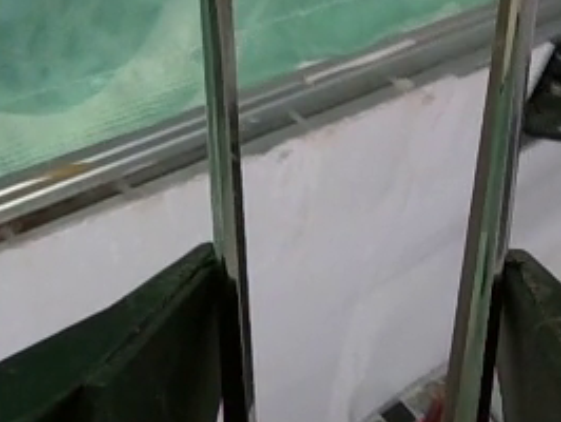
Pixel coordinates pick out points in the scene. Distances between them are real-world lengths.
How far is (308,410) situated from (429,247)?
19.0 centimetres

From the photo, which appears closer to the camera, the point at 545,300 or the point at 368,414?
the point at 545,300

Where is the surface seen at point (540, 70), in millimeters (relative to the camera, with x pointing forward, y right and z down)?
(536, 175, -94)

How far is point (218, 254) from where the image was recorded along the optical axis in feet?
0.47

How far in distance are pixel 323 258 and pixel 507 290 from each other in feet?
1.34

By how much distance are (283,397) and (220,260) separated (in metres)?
0.54

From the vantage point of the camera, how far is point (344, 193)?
1.583 ft

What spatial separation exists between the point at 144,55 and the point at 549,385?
0.25 metres

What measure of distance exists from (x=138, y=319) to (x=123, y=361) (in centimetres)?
1.4

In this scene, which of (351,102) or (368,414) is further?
(368,414)

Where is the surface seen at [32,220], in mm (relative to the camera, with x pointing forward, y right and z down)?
(345, -97, 3)

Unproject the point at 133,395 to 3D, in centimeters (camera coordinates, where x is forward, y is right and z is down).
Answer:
(9.6, -1.6, 2.0)

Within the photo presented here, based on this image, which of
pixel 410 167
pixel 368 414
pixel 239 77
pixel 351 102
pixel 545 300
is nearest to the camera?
pixel 545 300

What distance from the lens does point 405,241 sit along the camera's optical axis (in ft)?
1.94

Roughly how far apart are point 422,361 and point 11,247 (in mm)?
576

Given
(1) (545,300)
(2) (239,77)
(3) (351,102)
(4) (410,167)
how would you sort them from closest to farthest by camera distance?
(1) (545,300) → (2) (239,77) → (3) (351,102) → (4) (410,167)

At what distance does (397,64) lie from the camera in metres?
0.42

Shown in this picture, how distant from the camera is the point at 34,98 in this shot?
294 mm

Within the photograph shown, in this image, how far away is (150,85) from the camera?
32.1cm

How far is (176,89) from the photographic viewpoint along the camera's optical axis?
33.1cm

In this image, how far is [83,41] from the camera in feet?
0.95

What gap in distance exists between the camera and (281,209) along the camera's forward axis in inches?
17.75
